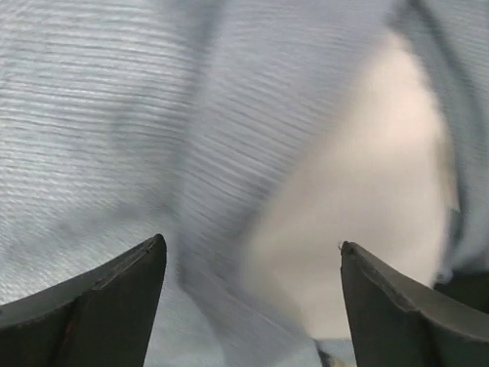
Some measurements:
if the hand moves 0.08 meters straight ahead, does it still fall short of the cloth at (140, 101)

no

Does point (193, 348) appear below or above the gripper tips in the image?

below

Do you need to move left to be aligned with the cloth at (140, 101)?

yes

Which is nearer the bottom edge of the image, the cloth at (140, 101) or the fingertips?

the fingertips

